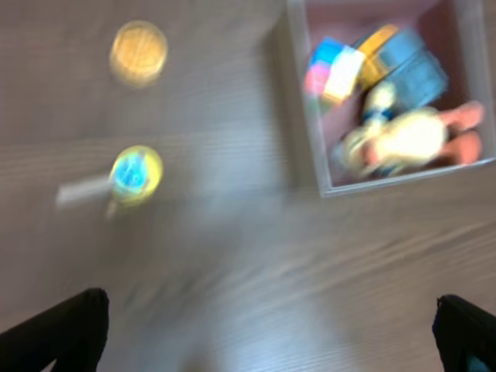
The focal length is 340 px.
[request] In the frame, is the yellow round toy at x=137, y=172 left or right of the gripper jaws?
Options: left | right
[reply] left
[request] Toward the yellow round toy at x=137, y=172, how far does the plush duck at x=392, y=145 need to go in each camera direction: left/right, up/down, forward/back?
Options: right 26.4 centimeters, down 2.9 centimeters, back 1.6 centimeters | right 26.4 centimeters, up 2.9 centimeters, back 1.6 centimeters | left 26.4 centimeters, up 2.9 centimeters, back 1.6 centimeters | left 26.4 centimeters, down 2.9 centimeters, back 1.6 centimeters
[reply] left 26.4 centimeters, down 2.9 centimeters, back 1.6 centimeters
